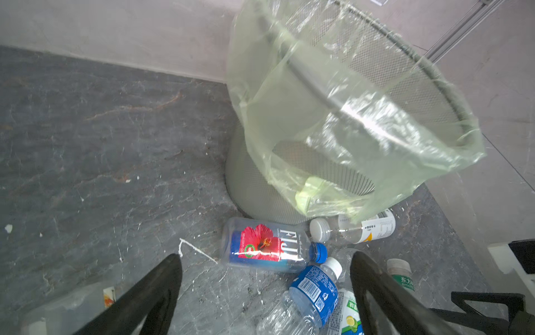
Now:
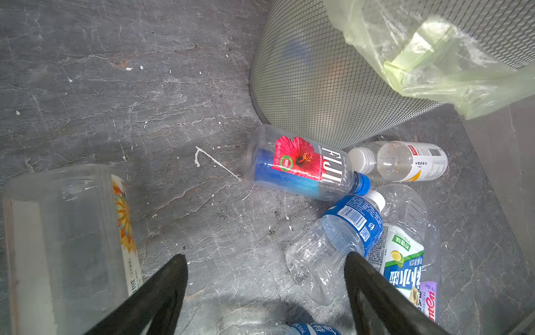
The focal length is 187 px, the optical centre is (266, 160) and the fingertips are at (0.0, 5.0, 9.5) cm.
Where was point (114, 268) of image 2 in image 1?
out of view
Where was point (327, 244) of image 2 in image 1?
[294, 314]
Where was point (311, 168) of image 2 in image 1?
[271, 251]
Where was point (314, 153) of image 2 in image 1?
[273, 237]
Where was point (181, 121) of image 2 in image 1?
[168, 218]
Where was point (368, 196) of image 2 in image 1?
[326, 264]
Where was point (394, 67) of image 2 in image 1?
[302, 197]
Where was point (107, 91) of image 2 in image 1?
[110, 203]
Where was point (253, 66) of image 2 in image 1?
[227, 160]
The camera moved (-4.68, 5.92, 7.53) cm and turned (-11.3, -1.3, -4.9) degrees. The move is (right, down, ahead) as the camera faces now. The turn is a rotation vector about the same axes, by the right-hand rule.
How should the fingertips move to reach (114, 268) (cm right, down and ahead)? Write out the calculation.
In image 1: out of view, so can't triangulate
Depth ~ 17.5 cm
Right of the camera ~ -14.3 cm
Down from the camera ~ 9.4 cm
From the fingertips = (right, down, depth) - fingertips = (-14.3, 9.4, 17.5) - (0.0, 5.0, 9.5) = (-14.3, 4.4, 8.0) cm
If I closed now, would that point be between the fingertips? no
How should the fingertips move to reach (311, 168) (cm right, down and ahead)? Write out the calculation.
In image 1: (271, 251)
Lens distortion: small
With the camera's turn undone = (271, 251) rotated by (11.3, 1.3, 4.9) degrees = (269, 209)
Disparity in x = 269 - 311 = -42 px
Pixels from centre = 269 - 266 = 3 px
Depth = (focal length * move right - pixels from centre * move ahead) / disparity = (187 * (-4.68) - 3 * 7.53) / (-42) = (-875.16 - 22.59) / (-42) = -897.75 / (-42) = 21.4 cm
Right of the camera = (x - centre x) * depth / focal length = (311 - 266) * 21.4 / 187 = 5.1 cm
Down from the camera = (y - centre y) * depth / focal length = (168 - 160) * 21.4 / 187 = 0.9 cm
From the fingertips = (right, down, depth) - fingertips = (5.1, 0.9, 21.4) - (0.0, 5.0, 9.5) = (5.1, -4.1, 11.9) cm
If I closed now, would that point be between the fingertips? no
